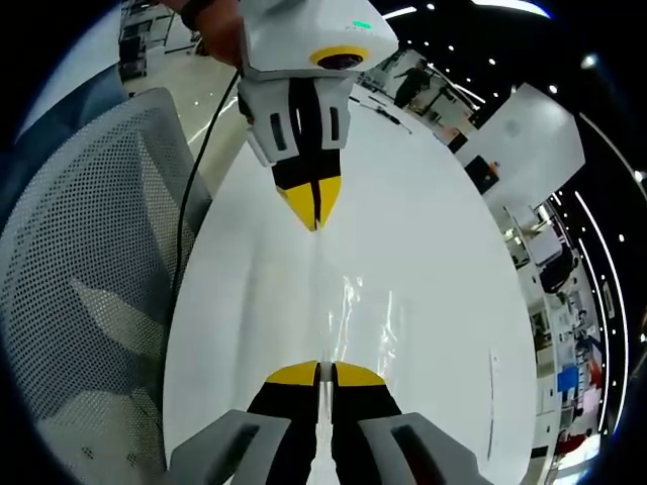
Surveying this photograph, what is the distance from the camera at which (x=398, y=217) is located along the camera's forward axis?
1.334ft

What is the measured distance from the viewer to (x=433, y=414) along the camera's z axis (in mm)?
227

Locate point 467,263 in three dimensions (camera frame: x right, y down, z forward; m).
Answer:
(0.378, 0.011, 0.472)

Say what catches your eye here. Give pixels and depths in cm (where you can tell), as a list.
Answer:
- table (444, 263): 40.9 cm
- bag (356, 315): 25.7 cm
- black cable (181, 216)

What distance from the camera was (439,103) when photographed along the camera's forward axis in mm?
3785

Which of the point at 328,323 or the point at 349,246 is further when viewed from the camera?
the point at 349,246

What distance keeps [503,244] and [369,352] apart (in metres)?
1.093

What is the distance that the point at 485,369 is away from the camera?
1.064 feet

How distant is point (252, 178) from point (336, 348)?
259 mm

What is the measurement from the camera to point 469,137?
78.22 inches

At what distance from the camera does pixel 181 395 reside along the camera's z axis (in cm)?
13.3

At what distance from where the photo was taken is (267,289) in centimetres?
22.5

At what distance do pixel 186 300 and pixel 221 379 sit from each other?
8.4 centimetres

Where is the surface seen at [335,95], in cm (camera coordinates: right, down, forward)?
(0.9, -13.1, 13.4)

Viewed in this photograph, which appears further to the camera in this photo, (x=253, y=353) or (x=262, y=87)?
(x=253, y=353)

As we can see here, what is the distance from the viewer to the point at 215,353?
0.556 ft

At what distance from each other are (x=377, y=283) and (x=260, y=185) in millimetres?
221

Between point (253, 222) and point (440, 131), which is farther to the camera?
point (440, 131)
